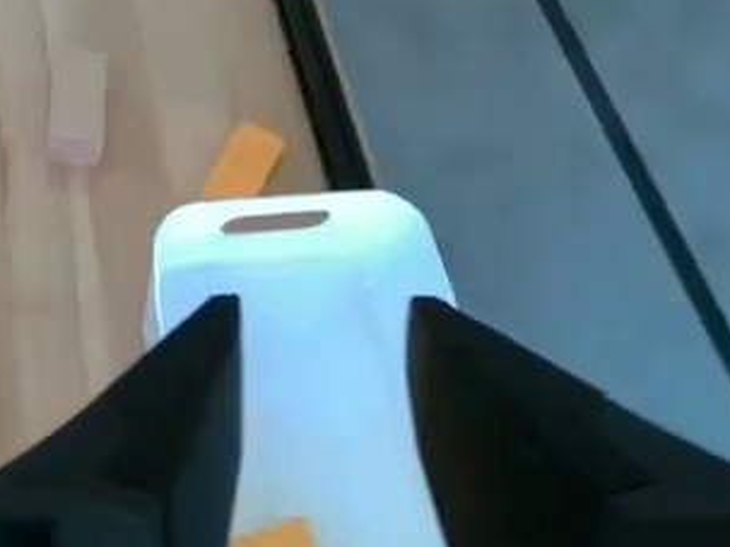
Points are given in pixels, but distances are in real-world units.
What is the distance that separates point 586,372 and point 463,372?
1607mm

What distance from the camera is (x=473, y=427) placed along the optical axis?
0.09m

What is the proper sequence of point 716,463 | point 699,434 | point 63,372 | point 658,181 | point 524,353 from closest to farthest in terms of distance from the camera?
point 716,463 → point 524,353 → point 63,372 → point 699,434 → point 658,181

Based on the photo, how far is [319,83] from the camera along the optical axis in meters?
0.51

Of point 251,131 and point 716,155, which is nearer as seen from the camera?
point 251,131

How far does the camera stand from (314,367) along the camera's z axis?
1.423 ft

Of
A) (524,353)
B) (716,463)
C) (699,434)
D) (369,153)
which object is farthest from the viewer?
(699,434)

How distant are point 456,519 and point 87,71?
1.420 feet

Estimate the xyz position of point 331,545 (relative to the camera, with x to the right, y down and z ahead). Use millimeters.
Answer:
(-18, 133, 395)

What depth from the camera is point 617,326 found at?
171.7cm

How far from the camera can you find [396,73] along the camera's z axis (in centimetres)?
177.7

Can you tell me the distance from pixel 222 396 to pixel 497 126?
1811 millimetres

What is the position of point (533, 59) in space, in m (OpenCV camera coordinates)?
(0.415, -0.538, 2.002)

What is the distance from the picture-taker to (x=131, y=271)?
0.41 m

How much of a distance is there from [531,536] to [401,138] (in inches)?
64.89

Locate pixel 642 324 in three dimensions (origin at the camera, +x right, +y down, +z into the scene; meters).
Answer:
(0.568, 0.101, 1.748)

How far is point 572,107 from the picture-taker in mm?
1973

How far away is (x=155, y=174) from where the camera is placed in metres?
0.45

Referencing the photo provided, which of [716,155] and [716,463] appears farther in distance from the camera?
[716,155]

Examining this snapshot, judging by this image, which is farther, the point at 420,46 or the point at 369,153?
the point at 420,46

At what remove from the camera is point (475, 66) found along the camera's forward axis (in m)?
1.90

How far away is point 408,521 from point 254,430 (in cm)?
9.1

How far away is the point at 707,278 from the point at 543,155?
451mm
